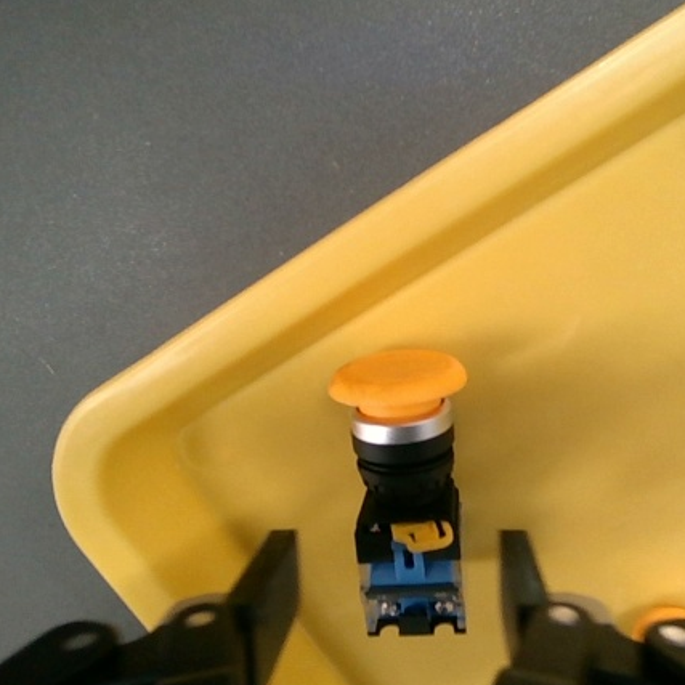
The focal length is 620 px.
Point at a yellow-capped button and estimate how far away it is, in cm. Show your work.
Position in the image: (397, 385)
Endpoints: (329, 386), (462, 386)
Apparent span = 462 - 329 = 133 px
True span ≈ 3.6 cm
Distance = focal length * true span / apparent span = 620 * 3.6 / 133 = 16.8 cm
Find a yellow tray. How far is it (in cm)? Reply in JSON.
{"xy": [671, 268], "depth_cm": 18.3}
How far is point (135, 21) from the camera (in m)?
0.18
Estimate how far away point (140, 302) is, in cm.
20.0
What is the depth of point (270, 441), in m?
0.21
